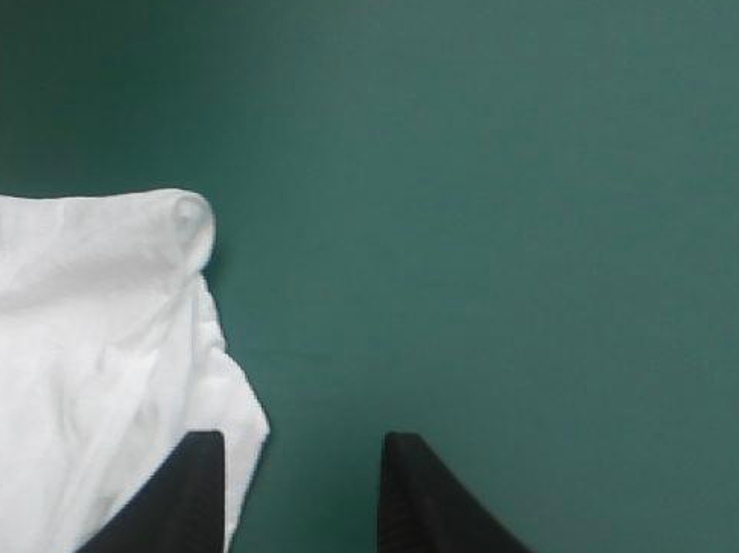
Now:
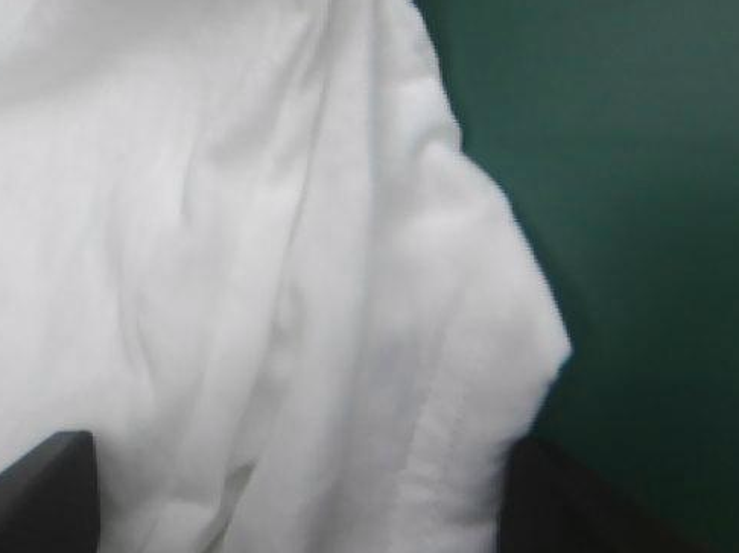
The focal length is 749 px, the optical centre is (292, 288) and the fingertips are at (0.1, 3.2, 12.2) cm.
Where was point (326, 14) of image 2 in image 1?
[177, 294]
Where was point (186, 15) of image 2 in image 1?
[107, 287]
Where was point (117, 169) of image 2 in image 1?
[57, 351]
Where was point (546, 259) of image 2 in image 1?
[262, 399]
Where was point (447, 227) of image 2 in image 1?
[222, 384]
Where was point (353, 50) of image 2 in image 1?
[185, 308]
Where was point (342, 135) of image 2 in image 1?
[178, 341]
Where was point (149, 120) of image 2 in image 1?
[82, 333]
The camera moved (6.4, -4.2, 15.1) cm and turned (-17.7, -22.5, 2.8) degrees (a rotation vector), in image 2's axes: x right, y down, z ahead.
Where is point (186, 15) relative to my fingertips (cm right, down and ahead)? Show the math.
In image 1: (107, 287)
Lens distortion: small
Corrected for the turn = (107, 287) rotated by (17.7, 22.5, -2.8) degrees = (400, 49)
Disparity in x = 400 − 186 = 214 px
Pixels from centre = 400 − 292 = 108 px
Depth = (focal length × move right − pixels from centre × move ahead) ÷ disparity = (749 × 6.4 − 108 × 15.1) ÷ 214 = (4793.6 − 1630.8) ÷ 214 = 3162.8 ÷ 214 = 14.8 cm
Right of the camera = (x − centre x) × depth ÷ focal length = (186 − 292) × 14.8 ÷ 749 = -2.1 cm
Down from the camera = (y − centre y) × depth ÷ focal length = (15 − 288) × 14.8 ÷ 749 = -5.4 cm
Offset = (right, down, depth) − fingertips = (-2.1, -5.4, 14.8) − (0.1, 3.2, 12.2) = (-2.2, -8.6, 2.6) cm
Is that point where the fingertips would close? no
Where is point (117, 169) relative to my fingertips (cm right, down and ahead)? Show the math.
In image 1: (57, 351)
Lens distortion: small
Corrected for the turn = (57, 351) rotated by (17.7, 22.5, -2.8) degrees = (357, 120)
Disparity in x = 357 − 117 = 240 px
Pixels from centre = 357 − 292 = 65 px
Depth = (focal length × move right − pixels from centre × move ahead) ÷ disparity = (749 × 6.4 − 65 × 15.1) ÷ 240 = (4793.6 − 981.5) ÷ 240 = 3812.1 ÷ 240 = 15.9 cm
Right of the camera = (x − centre x) × depth ÷ focal length = (117 − 292) × 15.9 ÷ 749 = -3.7 cm
Down from the camera = (y − centre y) × depth ÷ focal length = (169 − 288) × 15.9 ÷ 749 = -2.5 cm
Offset = (right, down, depth) − fingertips = (-3.7, -2.5, 15.9) − (0.1, 3.2, 12.2) = (-3.8, -5.7, 3.7) cm
Is that point where the fingertips would close? no
